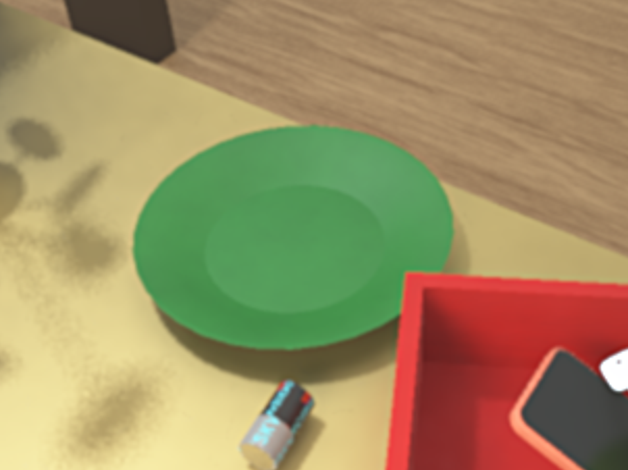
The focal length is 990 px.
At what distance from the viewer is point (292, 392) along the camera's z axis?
23.98 inches

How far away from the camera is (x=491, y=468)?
58.7cm

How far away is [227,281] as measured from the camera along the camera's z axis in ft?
2.331

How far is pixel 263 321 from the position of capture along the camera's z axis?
26.57 inches

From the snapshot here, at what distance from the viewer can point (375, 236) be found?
0.733 m
